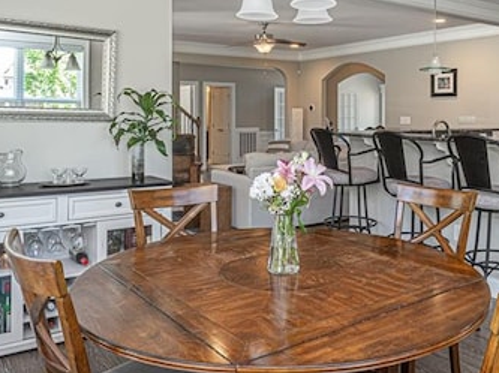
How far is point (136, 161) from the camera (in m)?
3.447
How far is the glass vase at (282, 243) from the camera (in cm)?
185.2
